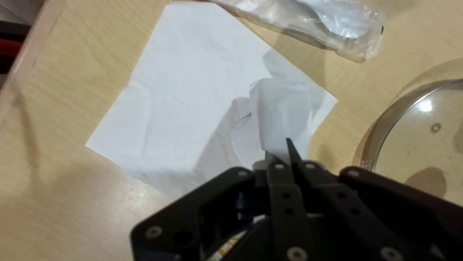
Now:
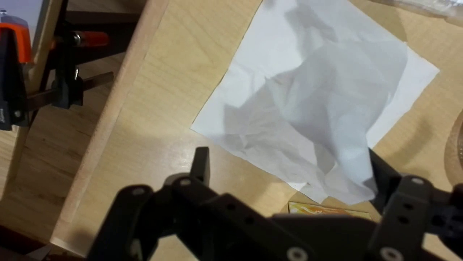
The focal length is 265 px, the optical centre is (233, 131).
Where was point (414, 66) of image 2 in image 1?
[314, 94]
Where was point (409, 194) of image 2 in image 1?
on the gripper
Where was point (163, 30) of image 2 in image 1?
[56, 38]
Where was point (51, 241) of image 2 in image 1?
out of view
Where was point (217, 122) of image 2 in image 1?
[115, 139]
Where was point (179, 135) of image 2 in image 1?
[72, 152]
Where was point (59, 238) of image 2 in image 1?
out of view
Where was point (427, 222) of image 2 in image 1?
on the gripper
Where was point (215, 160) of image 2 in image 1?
[113, 182]
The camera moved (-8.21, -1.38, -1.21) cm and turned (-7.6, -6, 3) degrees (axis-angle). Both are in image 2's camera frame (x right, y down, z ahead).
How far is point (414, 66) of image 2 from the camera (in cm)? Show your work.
Match in image 1: (314, 94)
Lens distortion: small
With the camera's turn undone = (314, 94) rotated by (7.6, 6, -3) degrees = (345, 50)
Disparity in x = 345 - 414 = -69 px
Pixels from centre = 345 - 233 = 112 px
Depth = (focal length × move right - pixels from centre × move ahead) / disparity = (265 × (-8.21) - 112 × (-1.21)) / (-69) = (-2175.65 - (-135.52)) / (-69) = -2040.13 / (-69) = 29.6 cm
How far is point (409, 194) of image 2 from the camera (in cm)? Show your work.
Match in image 1: it moves with the camera, so can't triangulate
Depth by eye ≈ 10.6 cm
